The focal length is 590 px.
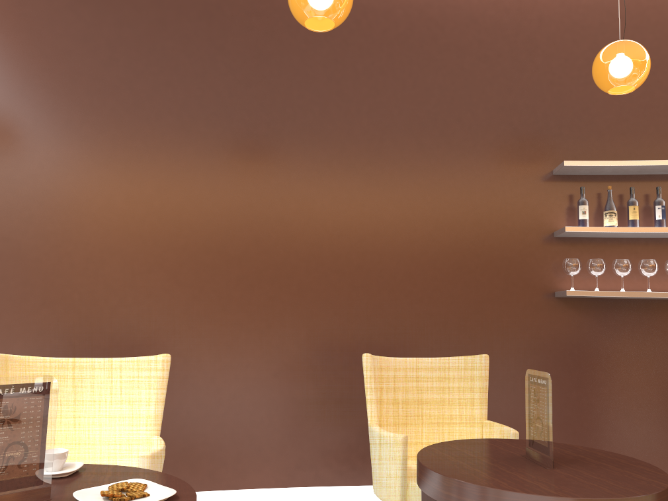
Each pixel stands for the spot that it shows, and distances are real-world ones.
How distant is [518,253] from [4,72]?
11.5 feet

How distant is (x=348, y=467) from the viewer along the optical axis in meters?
3.85

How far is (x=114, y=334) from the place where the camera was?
3.58 metres

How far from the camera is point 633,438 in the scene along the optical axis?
391 centimetres

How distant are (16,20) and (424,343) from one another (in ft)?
10.8

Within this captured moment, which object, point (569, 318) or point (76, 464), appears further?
point (569, 318)

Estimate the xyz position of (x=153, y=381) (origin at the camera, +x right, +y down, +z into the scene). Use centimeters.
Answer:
(-78, 57, 254)

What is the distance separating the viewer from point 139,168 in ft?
12.2

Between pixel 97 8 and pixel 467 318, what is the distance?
3.17 m

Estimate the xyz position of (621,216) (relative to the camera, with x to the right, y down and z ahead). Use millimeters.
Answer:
(2000, -237, 4081)

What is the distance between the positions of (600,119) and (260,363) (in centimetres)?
293

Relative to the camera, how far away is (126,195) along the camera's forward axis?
369cm

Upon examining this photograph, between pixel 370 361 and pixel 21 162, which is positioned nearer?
pixel 370 361

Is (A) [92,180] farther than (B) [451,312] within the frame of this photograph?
No

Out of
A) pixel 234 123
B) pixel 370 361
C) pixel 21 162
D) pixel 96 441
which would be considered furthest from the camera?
pixel 234 123

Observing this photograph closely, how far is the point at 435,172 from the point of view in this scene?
13.6ft

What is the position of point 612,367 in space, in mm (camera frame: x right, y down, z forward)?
(1891, 796, 3975)

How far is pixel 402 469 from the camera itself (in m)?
2.62

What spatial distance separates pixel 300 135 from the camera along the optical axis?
403cm

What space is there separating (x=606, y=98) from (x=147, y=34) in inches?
126

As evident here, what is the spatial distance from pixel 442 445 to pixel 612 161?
2464 mm

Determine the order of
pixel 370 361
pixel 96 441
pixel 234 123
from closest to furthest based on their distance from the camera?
pixel 96 441, pixel 370 361, pixel 234 123

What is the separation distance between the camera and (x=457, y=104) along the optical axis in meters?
4.22
